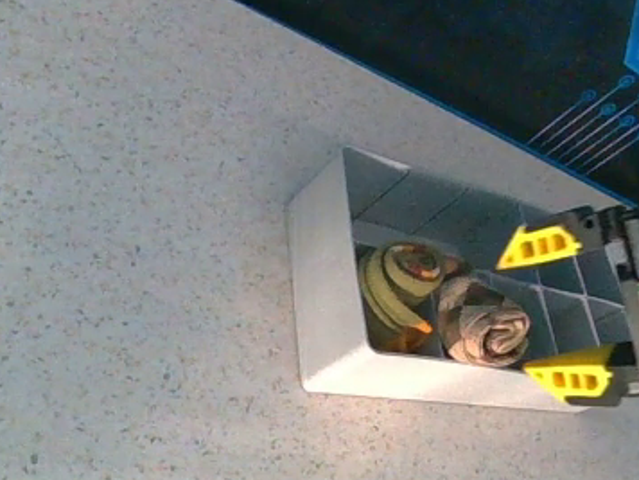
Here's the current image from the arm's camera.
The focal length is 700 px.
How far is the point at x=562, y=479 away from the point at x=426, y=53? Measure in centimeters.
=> 43.2 centimeters.
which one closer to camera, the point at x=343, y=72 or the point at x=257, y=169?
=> The point at x=257, y=169.
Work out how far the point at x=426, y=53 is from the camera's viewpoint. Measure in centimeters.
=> 71.4 centimeters.
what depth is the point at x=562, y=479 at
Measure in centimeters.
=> 57.1 centimeters.
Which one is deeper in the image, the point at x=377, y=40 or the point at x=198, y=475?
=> The point at x=377, y=40.
